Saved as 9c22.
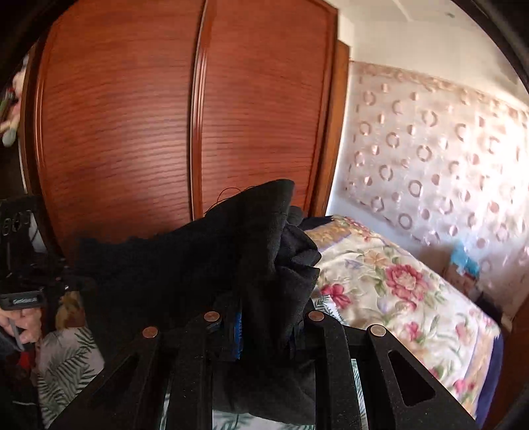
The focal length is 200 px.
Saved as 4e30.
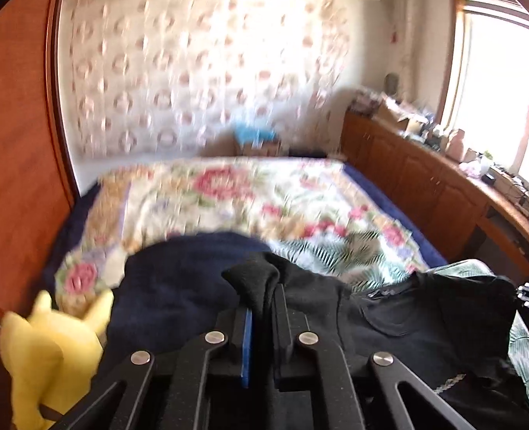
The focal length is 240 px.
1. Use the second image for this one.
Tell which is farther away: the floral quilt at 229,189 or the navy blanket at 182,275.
the floral quilt
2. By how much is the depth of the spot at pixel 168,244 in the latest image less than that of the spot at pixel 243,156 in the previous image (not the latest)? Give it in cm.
66.0 centimeters
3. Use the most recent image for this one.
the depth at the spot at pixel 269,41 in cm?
143.2 centimeters
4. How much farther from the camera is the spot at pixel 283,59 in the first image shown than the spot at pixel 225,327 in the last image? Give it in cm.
63.6 centimeters
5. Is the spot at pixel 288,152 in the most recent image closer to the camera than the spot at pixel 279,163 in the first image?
no
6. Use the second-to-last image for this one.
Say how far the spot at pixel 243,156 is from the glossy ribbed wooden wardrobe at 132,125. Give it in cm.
49.6 centimeters
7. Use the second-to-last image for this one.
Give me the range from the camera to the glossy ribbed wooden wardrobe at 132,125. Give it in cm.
57.5 centimeters
